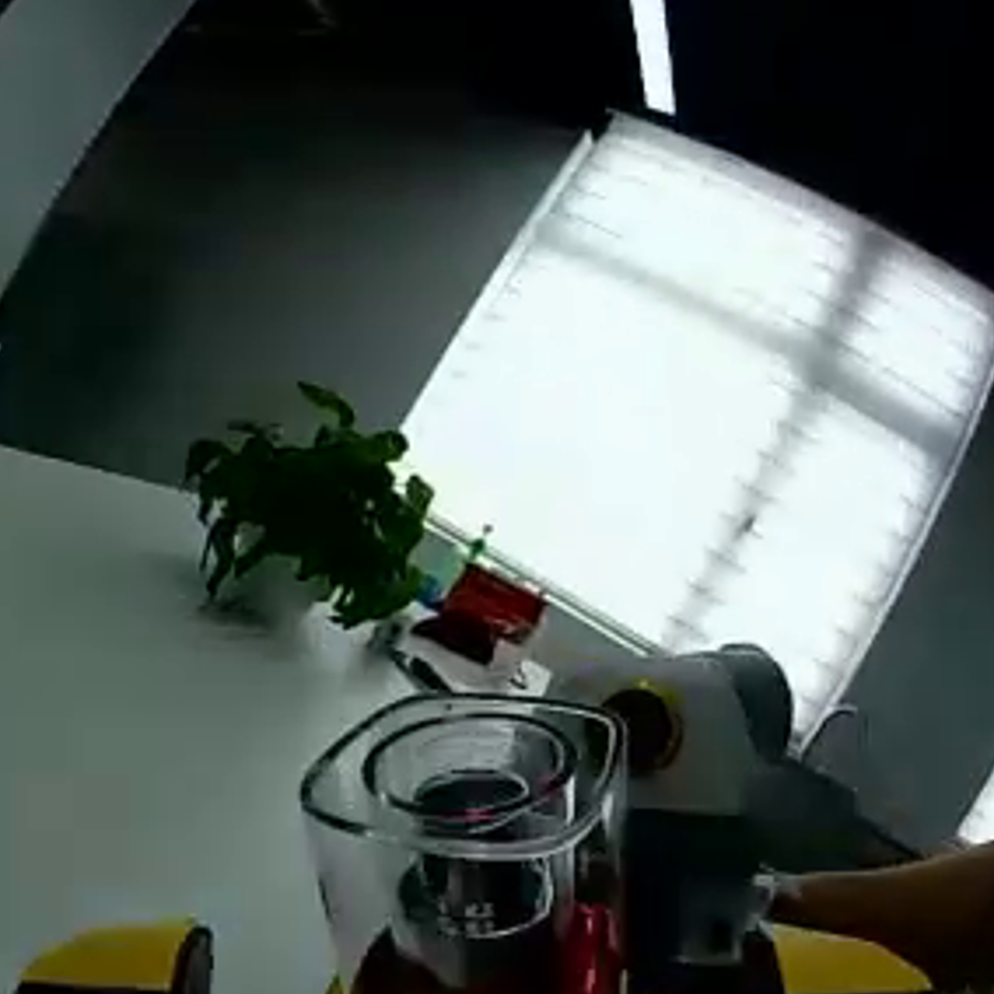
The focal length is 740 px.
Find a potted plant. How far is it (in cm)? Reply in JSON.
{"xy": [320, 502], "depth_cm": 96.9}
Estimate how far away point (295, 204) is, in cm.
272.3
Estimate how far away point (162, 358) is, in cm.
281.8
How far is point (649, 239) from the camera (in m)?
2.48
